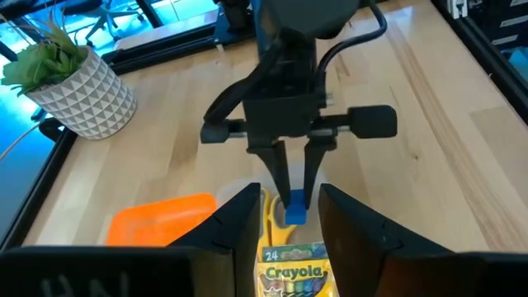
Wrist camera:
How should I move, left or right, to get my gripper in line with the crayon box at pixel (293,276)?
right
How much more must the gripper move forward for its fingers to be level with the crayon box at pixel (293,276)?
92 millimetres
in gripper-cam coordinates, is the crayon box at pixel (293,276) an up move or a down move?
down
